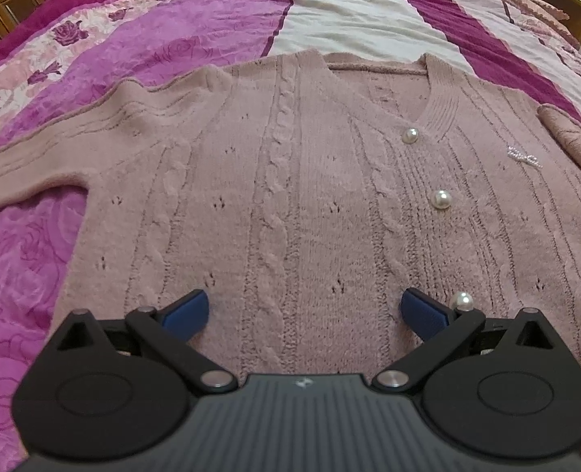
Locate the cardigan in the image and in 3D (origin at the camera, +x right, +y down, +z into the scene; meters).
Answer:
[300, 179], at (0.006, -0.037, 0.194)

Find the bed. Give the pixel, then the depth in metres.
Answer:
(361, 13), 0.438 metres

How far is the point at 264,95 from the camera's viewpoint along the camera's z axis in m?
0.266

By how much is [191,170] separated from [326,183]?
0.095 metres

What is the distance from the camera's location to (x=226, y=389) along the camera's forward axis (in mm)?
62

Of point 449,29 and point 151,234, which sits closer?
point 151,234

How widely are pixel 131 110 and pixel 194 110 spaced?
6.4 cm

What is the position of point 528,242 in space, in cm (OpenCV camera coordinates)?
(16.3, 0.7, 15.9)

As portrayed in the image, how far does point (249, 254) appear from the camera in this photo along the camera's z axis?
0.555ft

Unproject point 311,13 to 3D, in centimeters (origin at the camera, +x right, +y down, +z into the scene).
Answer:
(3.4, -41.9, 45.5)

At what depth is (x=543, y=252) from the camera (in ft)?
0.508

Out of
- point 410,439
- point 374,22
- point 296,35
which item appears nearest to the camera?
point 410,439

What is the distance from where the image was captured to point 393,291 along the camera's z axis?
15.3cm

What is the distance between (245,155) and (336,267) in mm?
106

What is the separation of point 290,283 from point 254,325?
3.0 cm

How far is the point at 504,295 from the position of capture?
0.142m

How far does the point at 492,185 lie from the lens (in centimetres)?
18.4

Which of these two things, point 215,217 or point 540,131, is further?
point 540,131

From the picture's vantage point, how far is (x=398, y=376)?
0.204ft
